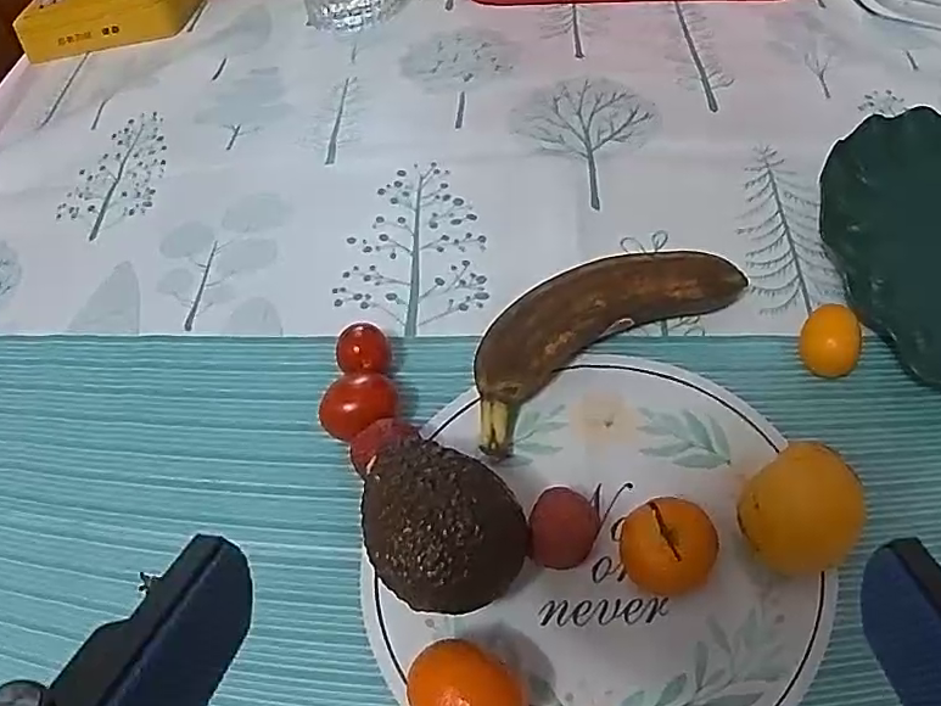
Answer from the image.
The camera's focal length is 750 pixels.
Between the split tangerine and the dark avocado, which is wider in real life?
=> dark avocado
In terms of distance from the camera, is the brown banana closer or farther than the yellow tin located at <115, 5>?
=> closer
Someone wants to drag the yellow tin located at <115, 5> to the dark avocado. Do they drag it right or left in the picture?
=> right
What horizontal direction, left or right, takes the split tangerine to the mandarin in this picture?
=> left
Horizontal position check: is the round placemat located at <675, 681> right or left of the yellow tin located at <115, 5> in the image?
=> right
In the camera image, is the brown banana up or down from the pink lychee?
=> up
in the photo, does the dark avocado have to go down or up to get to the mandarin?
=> down
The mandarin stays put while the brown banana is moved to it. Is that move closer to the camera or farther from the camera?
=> closer
